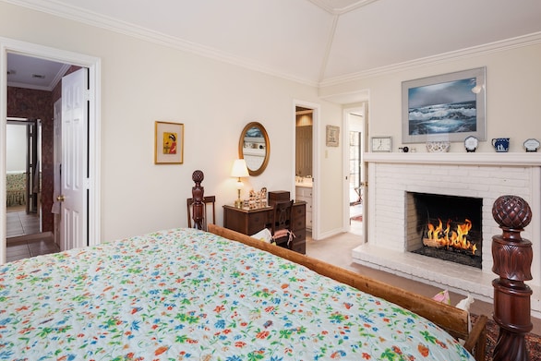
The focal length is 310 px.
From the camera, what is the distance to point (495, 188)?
331 cm

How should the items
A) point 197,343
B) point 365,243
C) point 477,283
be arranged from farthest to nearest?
point 365,243 > point 477,283 > point 197,343

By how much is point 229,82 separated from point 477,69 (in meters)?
2.91

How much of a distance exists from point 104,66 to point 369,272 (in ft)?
12.2

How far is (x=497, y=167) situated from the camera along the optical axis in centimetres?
328

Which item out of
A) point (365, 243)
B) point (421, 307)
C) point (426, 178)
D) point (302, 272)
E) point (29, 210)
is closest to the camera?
point (421, 307)

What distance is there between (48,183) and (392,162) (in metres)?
5.56

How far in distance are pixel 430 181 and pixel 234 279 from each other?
322 centimetres

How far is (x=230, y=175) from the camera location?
12.9ft

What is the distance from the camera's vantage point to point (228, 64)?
3835 mm

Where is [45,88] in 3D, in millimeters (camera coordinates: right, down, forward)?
(-3833, -1575, 5242)

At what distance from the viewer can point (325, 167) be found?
5.39 m

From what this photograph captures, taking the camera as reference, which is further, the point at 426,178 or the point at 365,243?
the point at 365,243

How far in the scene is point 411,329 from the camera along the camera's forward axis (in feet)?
3.31

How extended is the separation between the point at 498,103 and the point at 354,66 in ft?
6.03

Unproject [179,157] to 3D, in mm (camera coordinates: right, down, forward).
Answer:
(-1012, -258, 3410)

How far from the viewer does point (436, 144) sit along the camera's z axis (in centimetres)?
370

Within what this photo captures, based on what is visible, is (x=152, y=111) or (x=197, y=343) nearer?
(x=197, y=343)

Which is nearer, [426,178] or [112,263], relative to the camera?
[112,263]

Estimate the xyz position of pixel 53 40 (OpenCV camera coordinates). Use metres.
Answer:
(-1.83, -1.18, 2.59)

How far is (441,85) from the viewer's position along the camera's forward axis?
12.2ft

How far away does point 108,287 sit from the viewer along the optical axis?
1.35 meters

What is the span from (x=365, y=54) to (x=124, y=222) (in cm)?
357
